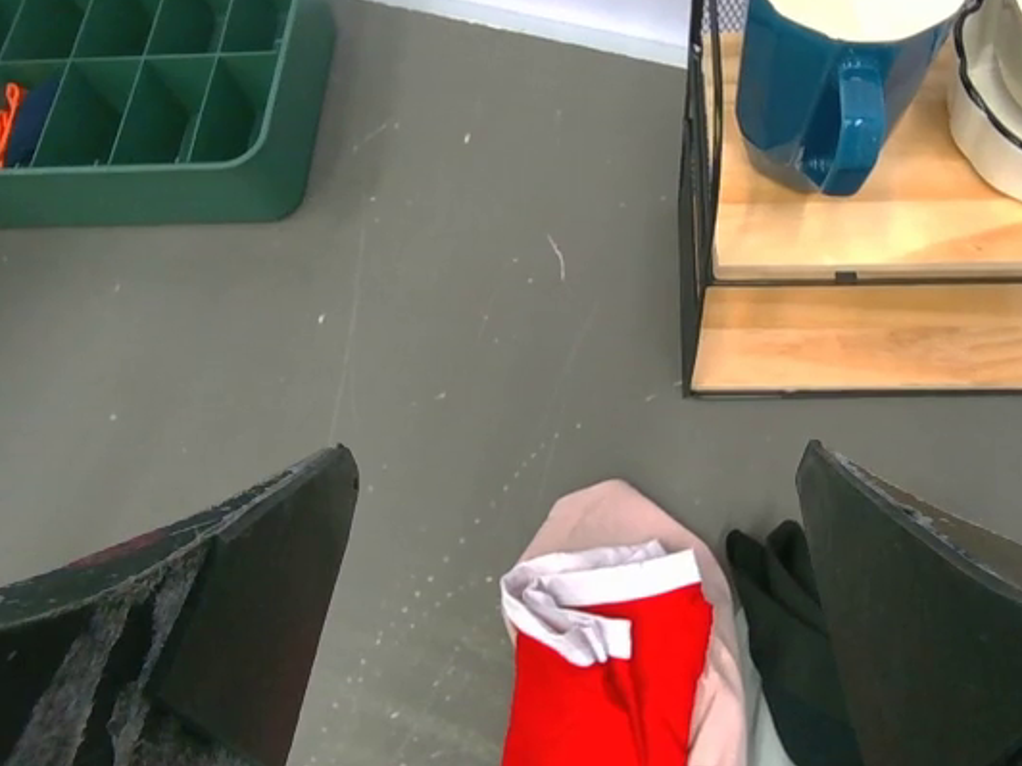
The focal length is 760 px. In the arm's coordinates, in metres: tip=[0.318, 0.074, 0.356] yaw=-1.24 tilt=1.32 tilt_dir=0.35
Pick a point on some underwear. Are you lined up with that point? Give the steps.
Underwear: at (606, 707)
Spot straight below the gripper: (611, 621)
Gap right in the picture ~ -0.004 m
Gap up in the picture ~ -0.043 m
Picture right, in the arm's axes = (cos(yaw), sin(yaw)) = (cos(-1.24), sin(-1.24)) = (0.325, -0.946)
Picture up, in the arm's axes = (-sin(yaw), cos(yaw)) = (0.946, 0.325)
Move = gap right * picture right + gap up * picture up = -0.004 * (0.325, -0.946) + (-0.043) * (0.946, 0.325) = (-0.042, -0.010) m
Target = tip + move = (0.318, 0.074) + (-0.042, -0.010) = (0.276, 0.064) m
Length of the move = sqrt((-0.042)**2 + (-0.010)**2) = 0.043 m
Lined up (within 0.02 m)? 0.043 >= 0.02, so no
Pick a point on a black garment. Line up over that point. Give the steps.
Black garment: at (788, 642)
Spot straight below the gripper: (611, 621)
Gap right in the picture ~ 0.096 m
Gap up in the picture ~ -0.011 m
Picture right, in the arm's axes = (cos(yaw), sin(yaw)) = (cos(-1.24), sin(-1.24)) = (0.325, -0.946)
Picture up, in the arm's axes = (-sin(yaw), cos(yaw)) = (0.946, 0.325)
Move = gap right * picture right + gap up * picture up = 0.096 * (0.325, -0.946) + (-0.011) * (0.946, 0.325) = (0.021, -0.094) m
Target = tip + move = (0.318, 0.074) + (0.021, -0.094) = (0.339, -0.020) m
Length of the move = sqrt(0.021**2 + (-0.094)**2) = 0.096 m
Lined up before the move (within 0.02 m)? 0.096 >= 0.02, so no
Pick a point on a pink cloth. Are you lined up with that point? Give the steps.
Pink cloth: at (615, 513)
Spot straight below the gripper: (611, 621)
Gap right in the picture ~ 0.002 m
Gap up in the picture ~ 0.069 m
Picture right, in the arm's axes = (cos(yaw), sin(yaw)) = (cos(-1.24), sin(-1.24)) = (0.325, -0.946)
Picture up, in the arm's axes = (-sin(yaw), cos(yaw)) = (0.946, 0.325)
Move = gap right * picture right + gap up * picture up = 0.002 * (0.325, -0.946) + 0.069 * (0.946, 0.325) = (0.066, 0.021) m
Target = tip + move = (0.318, 0.074) + (0.066, 0.021) = (0.384, 0.095) m
Length of the move = sqrt(0.066**2 + 0.021**2) = 0.069 m
Lined up (within 0.02 m)? 0.069 >= 0.02, so no
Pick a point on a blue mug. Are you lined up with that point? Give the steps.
Blue mug: at (836, 47)
Spot straight below the gripper: (611, 621)
Gap right in the picture ~ 0.089 m
Gap up in the picture ~ 0.173 m
Picture right, in the arm's axes = (cos(yaw), sin(yaw)) = (cos(-1.24), sin(-1.24)) = (0.325, -0.946)
Picture up, in the arm's axes = (-sin(yaw), cos(yaw)) = (0.946, 0.325)
Move = gap right * picture right + gap up * picture up = 0.089 * (0.325, -0.946) + 0.173 * (0.946, 0.325) = (0.193, -0.028) m
Target = tip + move = (0.318, 0.074) + (0.193, -0.028) = (0.511, 0.046) m
Length of the move = sqrt(0.193**2 + (-0.028)**2) = 0.195 m
Lined up (within 0.02 m)? 0.195 >= 0.02, so no
